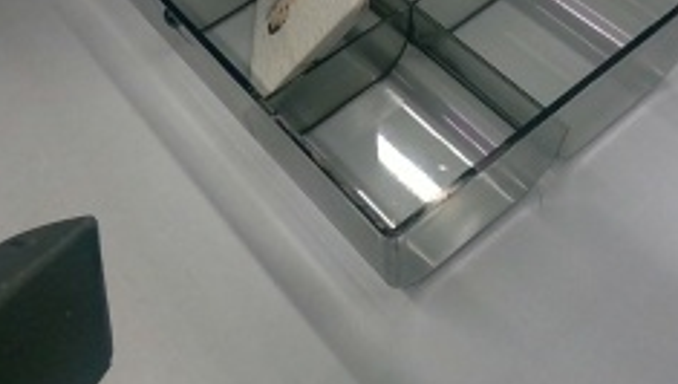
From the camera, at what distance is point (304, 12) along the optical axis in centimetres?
18.4

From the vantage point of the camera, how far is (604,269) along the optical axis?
171 mm

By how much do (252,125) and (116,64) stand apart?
74mm

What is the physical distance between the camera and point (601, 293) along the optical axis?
168 millimetres

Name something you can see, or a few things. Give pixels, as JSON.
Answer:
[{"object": "box", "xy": [465, 223]}]

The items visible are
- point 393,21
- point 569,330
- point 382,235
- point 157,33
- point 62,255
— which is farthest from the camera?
point 157,33

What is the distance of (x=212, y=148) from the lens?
202 millimetres

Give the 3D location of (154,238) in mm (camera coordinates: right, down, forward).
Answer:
(-55, 14, 188)

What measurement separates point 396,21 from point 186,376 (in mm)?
121

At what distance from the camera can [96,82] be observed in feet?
0.722

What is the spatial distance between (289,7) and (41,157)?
3.72 inches

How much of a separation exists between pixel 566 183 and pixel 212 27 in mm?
133

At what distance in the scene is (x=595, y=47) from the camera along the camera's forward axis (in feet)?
0.676

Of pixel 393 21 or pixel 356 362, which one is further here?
pixel 393 21

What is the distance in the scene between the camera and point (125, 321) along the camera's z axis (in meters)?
0.177

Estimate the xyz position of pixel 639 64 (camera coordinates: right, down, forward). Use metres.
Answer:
(0.080, -0.034, 0.165)

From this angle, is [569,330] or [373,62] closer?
[569,330]

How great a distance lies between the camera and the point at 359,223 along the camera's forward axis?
14.5cm
